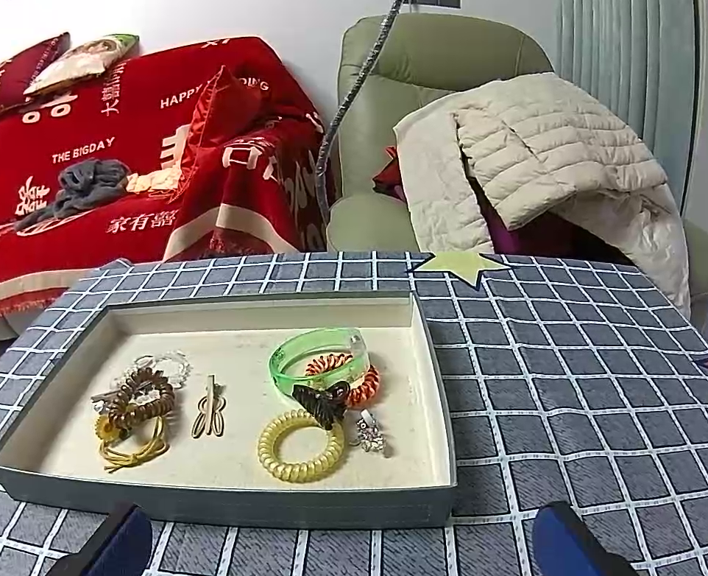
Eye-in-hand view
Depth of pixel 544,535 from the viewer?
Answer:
Pixel 544,535 sits about 8.5 cm away.
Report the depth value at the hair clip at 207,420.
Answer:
Depth: 28.8 cm.
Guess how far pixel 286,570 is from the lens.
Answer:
That's 19.3 cm.
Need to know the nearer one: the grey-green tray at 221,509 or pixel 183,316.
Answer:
The grey-green tray at 221,509 is closer to the camera.
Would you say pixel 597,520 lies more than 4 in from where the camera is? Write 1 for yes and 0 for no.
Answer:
1
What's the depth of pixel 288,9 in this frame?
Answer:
I'd estimate 157.9 cm.
